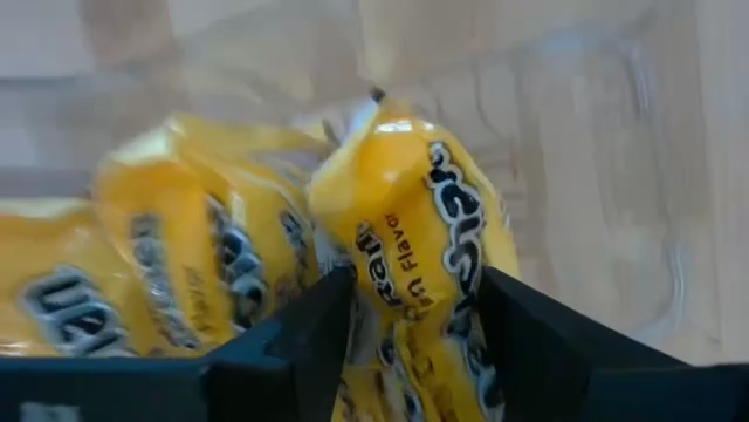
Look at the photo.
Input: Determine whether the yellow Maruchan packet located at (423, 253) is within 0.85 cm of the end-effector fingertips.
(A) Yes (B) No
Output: B
